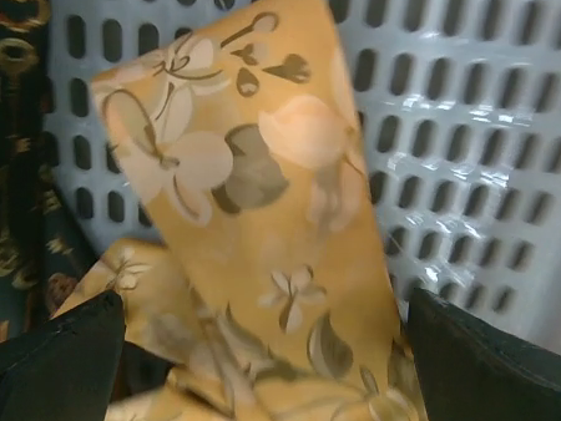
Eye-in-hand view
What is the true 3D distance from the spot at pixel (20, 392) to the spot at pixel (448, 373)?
9.3 centimetres.
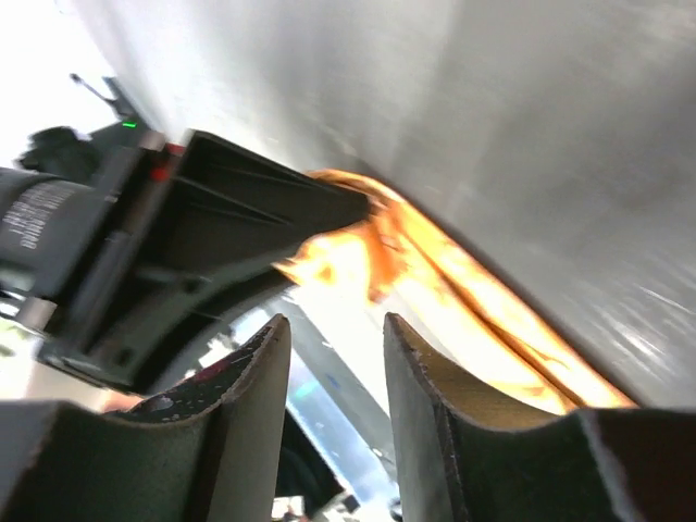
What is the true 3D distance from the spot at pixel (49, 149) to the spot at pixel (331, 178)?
43.9 centimetres.
